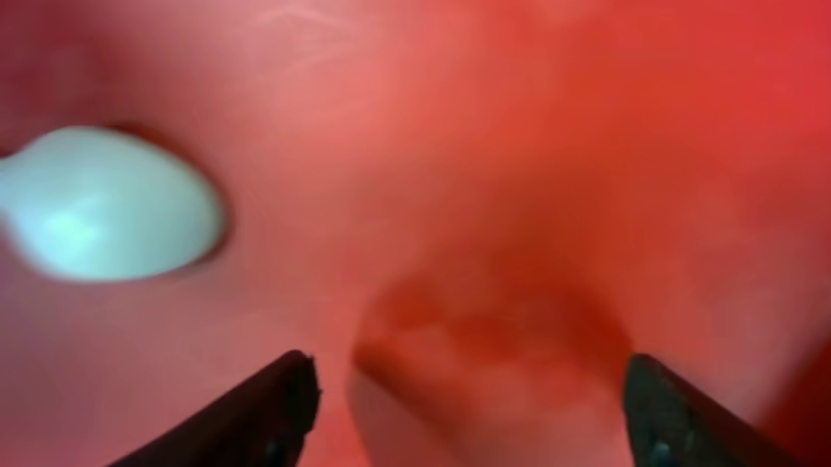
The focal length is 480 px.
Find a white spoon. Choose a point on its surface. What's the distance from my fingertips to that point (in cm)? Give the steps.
Where the fingertips would meet: pixel (465, 376), depth: about 9.5 cm
White spoon: pixel (109, 208), depth: about 10.1 cm
Forward = object depth - fingertip depth = 10.1 - 9.5 = 0.6 cm
Right of the fingertips: about -7.6 cm
Down from the fingertips: about -3.3 cm
Straight-line distance = sqrt(forward^2 + right^2 + down^2) = sqrt(0.6^2 + (-7.6)^2 + (-3.3)^2) = 8.3 cm
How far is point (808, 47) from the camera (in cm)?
8.7
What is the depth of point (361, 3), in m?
0.10
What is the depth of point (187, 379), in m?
0.11
